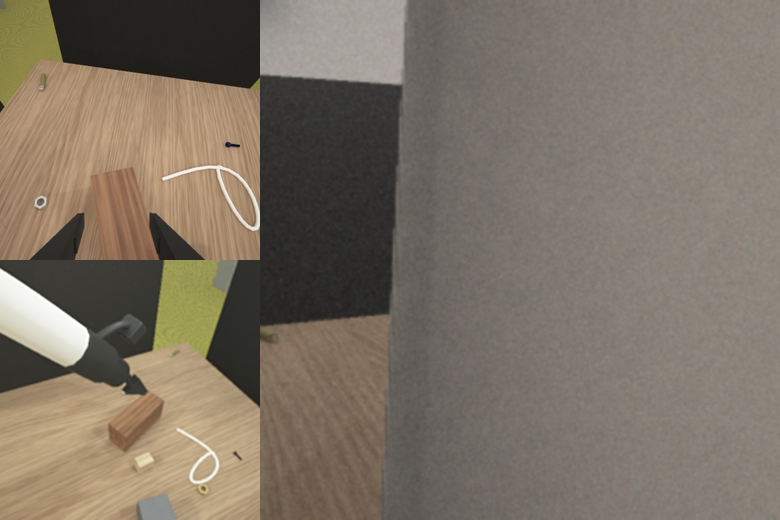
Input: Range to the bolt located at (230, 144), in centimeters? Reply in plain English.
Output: The camera is 33.3 cm from the bolt located at (230, 144).
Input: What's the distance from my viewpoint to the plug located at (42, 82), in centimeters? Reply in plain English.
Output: Depth: 37.3 cm.
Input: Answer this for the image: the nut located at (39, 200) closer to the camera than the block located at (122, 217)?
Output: No
